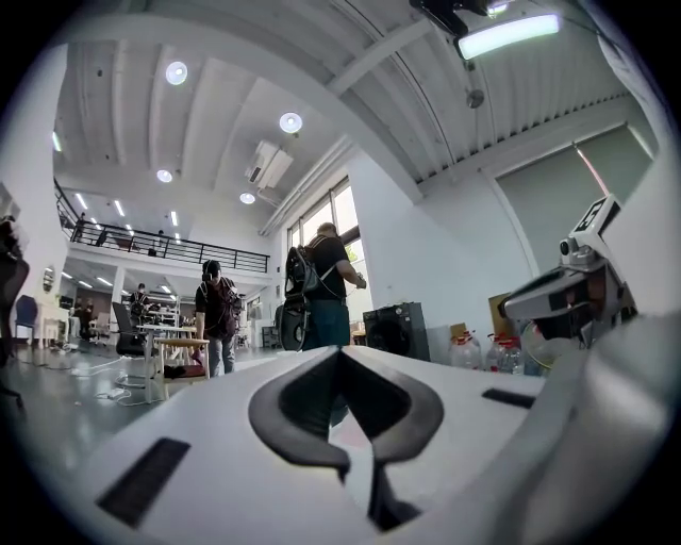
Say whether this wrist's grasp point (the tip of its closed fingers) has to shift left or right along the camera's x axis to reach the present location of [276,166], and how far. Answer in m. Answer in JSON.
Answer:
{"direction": "left", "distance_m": 1.942}

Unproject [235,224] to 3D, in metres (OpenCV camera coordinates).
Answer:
(-4.198, -1.859, 5.758)

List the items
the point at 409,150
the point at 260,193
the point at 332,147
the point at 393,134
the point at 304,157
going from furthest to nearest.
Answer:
the point at 260,193 > the point at 304,157 > the point at 332,147 > the point at 409,150 > the point at 393,134

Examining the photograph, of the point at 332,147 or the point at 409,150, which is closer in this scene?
the point at 409,150

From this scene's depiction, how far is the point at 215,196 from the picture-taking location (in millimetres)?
5166

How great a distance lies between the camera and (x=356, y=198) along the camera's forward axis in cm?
345.8

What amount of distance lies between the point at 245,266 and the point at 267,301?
166.9 centimetres

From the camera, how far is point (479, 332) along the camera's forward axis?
1.599 metres

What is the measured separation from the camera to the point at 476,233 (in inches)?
70.20

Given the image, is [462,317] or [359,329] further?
[359,329]

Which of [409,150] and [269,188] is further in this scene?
[269,188]

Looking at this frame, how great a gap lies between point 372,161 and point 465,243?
2.733 m

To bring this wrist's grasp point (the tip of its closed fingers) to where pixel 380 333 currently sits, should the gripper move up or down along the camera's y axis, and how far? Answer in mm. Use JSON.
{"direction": "down", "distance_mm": 704}

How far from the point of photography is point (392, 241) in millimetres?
2724

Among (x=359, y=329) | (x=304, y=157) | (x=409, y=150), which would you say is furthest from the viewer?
(x=304, y=157)

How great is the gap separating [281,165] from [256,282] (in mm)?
4281

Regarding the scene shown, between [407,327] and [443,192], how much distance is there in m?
2.143

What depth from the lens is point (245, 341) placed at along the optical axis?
6177 mm

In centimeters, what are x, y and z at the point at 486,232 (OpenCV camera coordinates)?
(199.0, -49.9, 167.6)

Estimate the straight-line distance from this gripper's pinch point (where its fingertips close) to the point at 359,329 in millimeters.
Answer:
3121

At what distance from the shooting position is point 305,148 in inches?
169.21

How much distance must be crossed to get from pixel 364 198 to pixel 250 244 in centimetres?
505.1

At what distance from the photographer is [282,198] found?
605.8 centimetres

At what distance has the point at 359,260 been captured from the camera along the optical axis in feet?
12.239

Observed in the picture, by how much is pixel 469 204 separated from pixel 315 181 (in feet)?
14.109

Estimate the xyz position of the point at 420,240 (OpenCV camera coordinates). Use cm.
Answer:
(130.2, -47.1, 236.2)

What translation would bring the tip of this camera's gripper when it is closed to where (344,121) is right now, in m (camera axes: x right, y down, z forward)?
(0.042, -1.400, 1.042)
